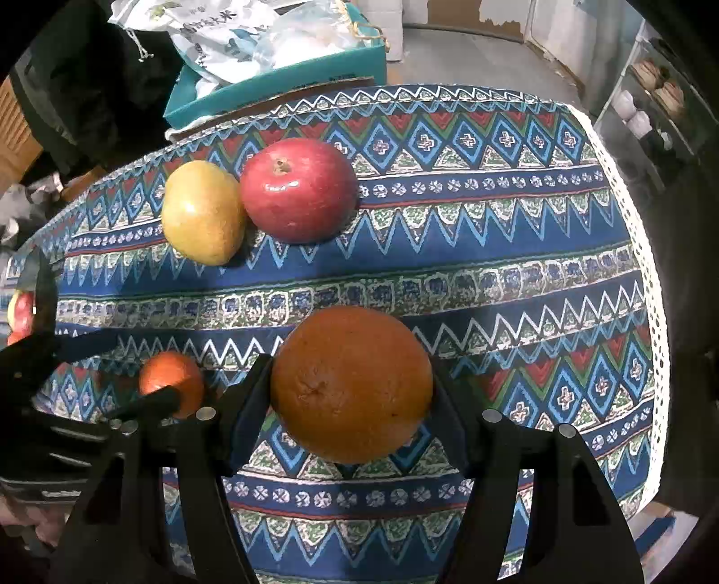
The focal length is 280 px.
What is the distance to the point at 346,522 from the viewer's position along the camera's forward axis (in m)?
0.12

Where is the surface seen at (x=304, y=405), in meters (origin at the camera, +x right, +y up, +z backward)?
(-0.014, -0.038, -0.084)

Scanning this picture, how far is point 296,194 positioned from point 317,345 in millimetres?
90

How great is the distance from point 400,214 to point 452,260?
0.160 ft

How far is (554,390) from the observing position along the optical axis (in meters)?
0.14

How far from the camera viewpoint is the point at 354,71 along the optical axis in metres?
0.31

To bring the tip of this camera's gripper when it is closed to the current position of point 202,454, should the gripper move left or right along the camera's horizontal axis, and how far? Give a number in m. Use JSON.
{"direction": "left", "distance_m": 0.038}

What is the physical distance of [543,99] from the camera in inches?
6.67

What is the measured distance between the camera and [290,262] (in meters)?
0.19

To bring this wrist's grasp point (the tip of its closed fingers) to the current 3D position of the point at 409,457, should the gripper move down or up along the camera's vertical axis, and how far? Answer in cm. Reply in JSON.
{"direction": "down", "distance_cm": 6.3}

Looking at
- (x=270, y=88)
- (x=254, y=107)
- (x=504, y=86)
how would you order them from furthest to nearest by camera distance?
(x=504, y=86)
(x=254, y=107)
(x=270, y=88)

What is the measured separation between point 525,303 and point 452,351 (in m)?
0.06

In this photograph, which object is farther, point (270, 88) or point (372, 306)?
point (270, 88)

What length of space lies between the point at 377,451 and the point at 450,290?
0.382ft

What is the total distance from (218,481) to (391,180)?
20.4 cm

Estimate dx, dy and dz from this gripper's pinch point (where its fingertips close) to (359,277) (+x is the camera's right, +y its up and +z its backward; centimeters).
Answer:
(0.7, 4.5, -5.2)

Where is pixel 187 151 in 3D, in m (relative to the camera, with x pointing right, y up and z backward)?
(-0.153, 0.134, -0.209)

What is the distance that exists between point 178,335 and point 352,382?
168 millimetres

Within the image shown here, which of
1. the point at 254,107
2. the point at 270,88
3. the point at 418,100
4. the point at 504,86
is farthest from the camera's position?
the point at 504,86

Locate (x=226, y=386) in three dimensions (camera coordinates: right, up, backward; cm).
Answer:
(-8.4, -6.6, -17.1)

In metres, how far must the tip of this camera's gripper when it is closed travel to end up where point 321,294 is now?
0.07

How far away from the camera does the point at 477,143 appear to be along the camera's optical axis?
186 millimetres

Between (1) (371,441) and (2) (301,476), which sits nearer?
(1) (371,441)

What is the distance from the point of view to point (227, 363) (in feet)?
0.58

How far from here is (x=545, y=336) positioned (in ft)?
0.48

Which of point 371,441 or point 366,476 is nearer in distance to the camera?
point 371,441

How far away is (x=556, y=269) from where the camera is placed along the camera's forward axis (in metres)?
0.15
